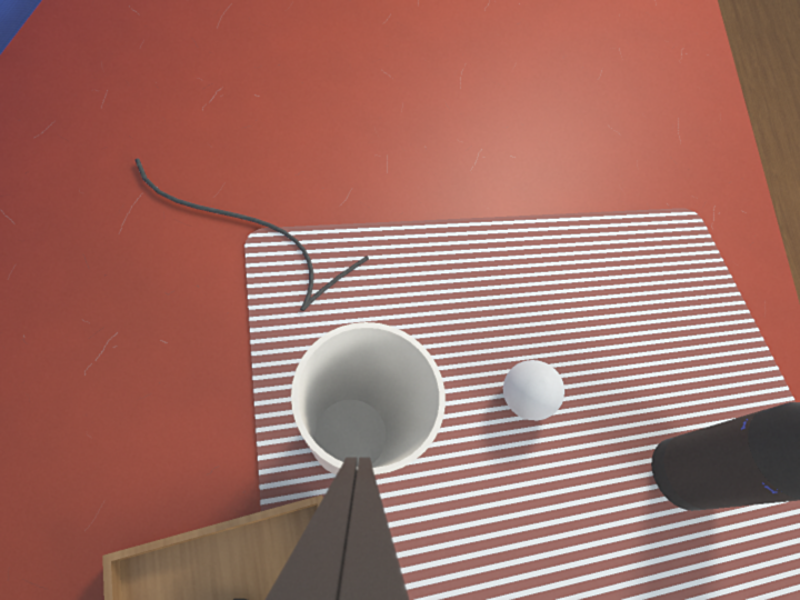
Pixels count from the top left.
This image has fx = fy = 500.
1. How big is the gap between the gripper tips and the spot at pixel (x=615, y=262)?
Looks like 367 mm.
2. Is 240 mm more than the distance from the fingertips to the cup? Write 1 for yes and 0 for no.
1
3. so is the bottle left of the tool tip or what
Write 1 for yes and 0 for no.
0
4. how far sideways is the spot at pixel (x=280, y=81) from the tool tip
Should be 95 mm left.
5. gripper pushed 300 mm where it points... still short of the bottle? Write 1 for yes and 0 for no.
0
6. wrist cam: the spot at pixel (x=280, y=81) above or below the jaws' center line, how far
The spot at pixel (x=280, y=81) is 219 mm up.
7. In the left-right direction, how far is the ball from the fingers?
Roughly 109 mm right.
8. Tell me whether the jaws would still fall short of the ball once pushed 220 mm along their axis. Write 1 for yes and 0 for no.
0
